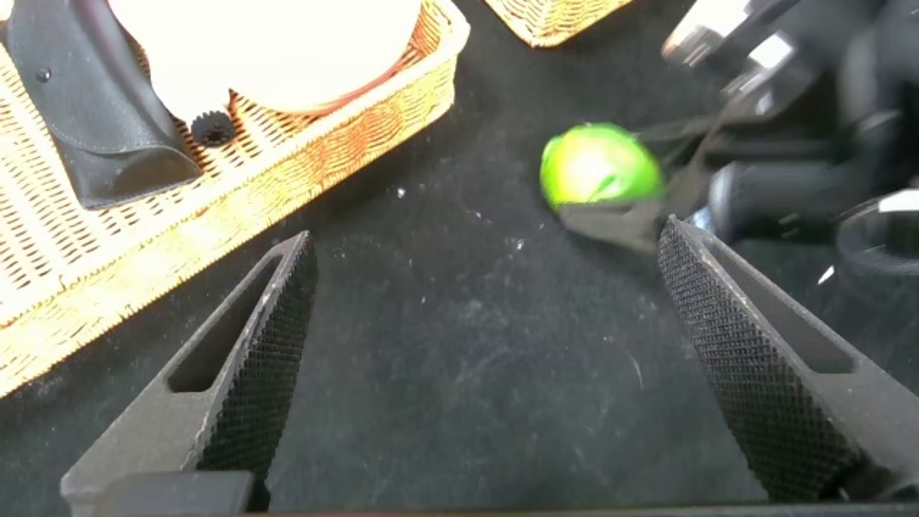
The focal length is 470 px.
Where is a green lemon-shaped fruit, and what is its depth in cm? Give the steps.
Position in the image: (600, 167)
Endpoints: (540, 171), (651, 156)
Size in the image = sqrt((651 - 540)^2 + (171 - 156)^2) = 112 px
Physical size ≈ 6.9 cm
Depth = focal length * physical size / size in the image = 470 * 6.9 / 112 = 29.0 cm
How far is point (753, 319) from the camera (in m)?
0.083
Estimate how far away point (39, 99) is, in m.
0.281
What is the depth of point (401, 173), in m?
0.334
